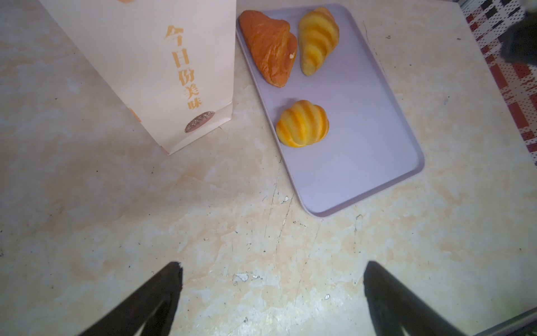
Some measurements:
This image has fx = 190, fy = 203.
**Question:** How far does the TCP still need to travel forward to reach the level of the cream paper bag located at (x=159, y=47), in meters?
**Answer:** 0.101 meters

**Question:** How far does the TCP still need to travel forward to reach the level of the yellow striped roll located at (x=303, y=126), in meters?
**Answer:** 0.217 meters

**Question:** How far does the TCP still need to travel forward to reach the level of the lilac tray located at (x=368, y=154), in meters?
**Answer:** 0.253 meters

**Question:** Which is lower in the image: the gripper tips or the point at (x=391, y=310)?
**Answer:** The point at (x=391, y=310)

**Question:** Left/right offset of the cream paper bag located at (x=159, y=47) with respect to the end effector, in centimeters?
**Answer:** 8.2 centimeters to the left

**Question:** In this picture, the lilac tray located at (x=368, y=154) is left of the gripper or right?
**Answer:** Right

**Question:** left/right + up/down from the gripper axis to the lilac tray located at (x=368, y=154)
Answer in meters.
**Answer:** 0.178 meters to the right; 0.050 meters down

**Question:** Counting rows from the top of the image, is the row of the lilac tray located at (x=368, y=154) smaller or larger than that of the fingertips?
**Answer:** Smaller

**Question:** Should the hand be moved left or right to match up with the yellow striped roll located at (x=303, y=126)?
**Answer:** Right

